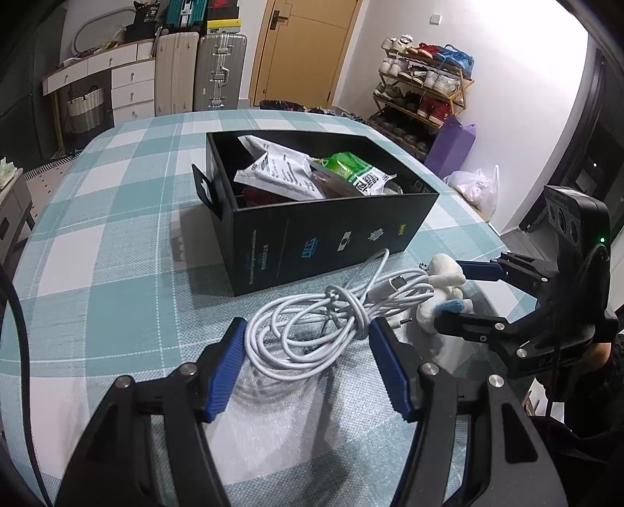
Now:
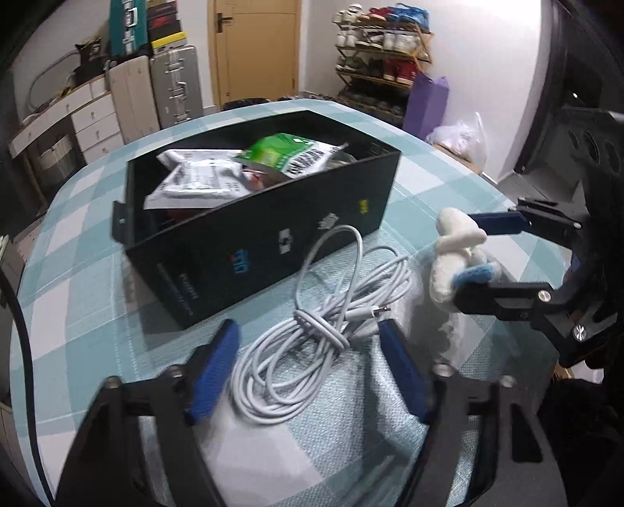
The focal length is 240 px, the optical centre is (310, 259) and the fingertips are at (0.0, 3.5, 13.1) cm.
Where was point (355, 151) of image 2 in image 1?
[402, 183]
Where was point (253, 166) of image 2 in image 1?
[326, 173]
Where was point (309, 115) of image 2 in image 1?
[366, 141]
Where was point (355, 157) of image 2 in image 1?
[402, 189]
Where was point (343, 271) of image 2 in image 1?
[374, 276]
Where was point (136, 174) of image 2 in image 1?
[214, 147]
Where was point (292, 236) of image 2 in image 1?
[350, 238]
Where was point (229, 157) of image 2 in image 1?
[299, 158]
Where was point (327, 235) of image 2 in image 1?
[371, 245]
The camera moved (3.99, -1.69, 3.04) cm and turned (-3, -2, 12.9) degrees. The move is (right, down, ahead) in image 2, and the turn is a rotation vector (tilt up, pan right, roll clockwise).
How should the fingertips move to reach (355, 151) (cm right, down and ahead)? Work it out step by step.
Match in image 1: (402, 183)
Lens distortion: too large to triangulate
Estimated depth ~ 17.9 cm
Right of the camera ~ 3.7 cm
Down from the camera ~ -8.8 cm
Offset = (right, down, depth) - fingertips = (3.7, -8.8, 17.9) - (0.0, 3.5, 13.1) = (3.7, -12.3, 4.8) cm
Is that point where the fingertips would close? no
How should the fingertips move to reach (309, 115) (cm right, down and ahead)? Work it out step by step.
Match in image 1: (366, 141)
Lens distortion: too large to triangulate
Estimated depth ~ 20.3 cm
Right of the camera ~ -0.1 cm
Down from the camera ~ -14.0 cm
Offset = (right, down, depth) - fingertips = (-0.1, -14.0, 20.3) - (0.0, 3.5, 13.1) = (-0.1, -17.5, 7.2) cm
Is that point where the fingertips would close? no
